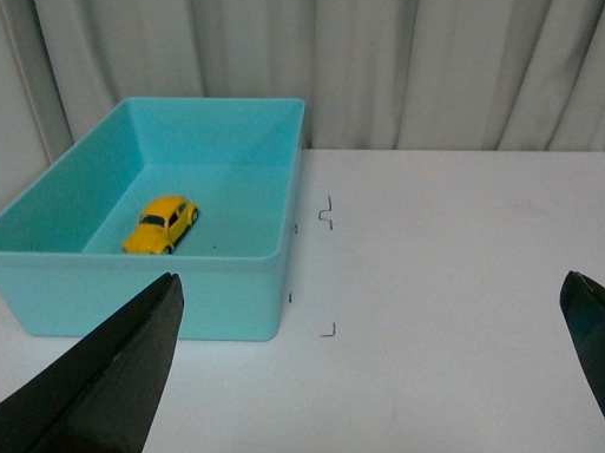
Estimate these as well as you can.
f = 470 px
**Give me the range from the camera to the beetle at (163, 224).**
Looking through the camera, the beetle at (163, 224) is about 47.1 centimetres away.

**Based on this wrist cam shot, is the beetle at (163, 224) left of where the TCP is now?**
Yes

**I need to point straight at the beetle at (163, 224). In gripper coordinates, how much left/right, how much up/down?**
To line the gripper up with the beetle at (163, 224) in its own frame, it should move 16.8 centimetres left and 20.7 centimetres down.

